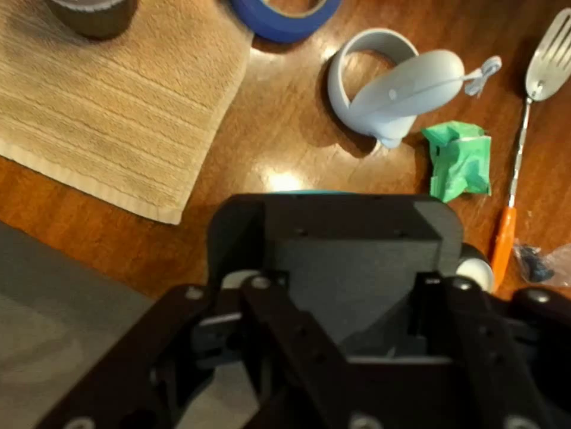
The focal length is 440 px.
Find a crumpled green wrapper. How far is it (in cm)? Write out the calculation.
Location: (459, 158)
Endpoints: (454, 121), (464, 192)
Size in pixels = √((464 − 454)² + (192 − 121)²) = 72 px
Physical size ≈ 6.8 cm
Depth = focal length × physical size / size in pixels = 440 × 6.8 / 72 = 41.6 cm
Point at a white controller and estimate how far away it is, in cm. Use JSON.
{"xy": [408, 89], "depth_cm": 32.8}
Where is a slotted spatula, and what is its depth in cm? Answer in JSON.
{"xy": [505, 232], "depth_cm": 44.4}
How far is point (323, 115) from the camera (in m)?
0.411
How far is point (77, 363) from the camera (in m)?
1.085
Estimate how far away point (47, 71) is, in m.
0.354
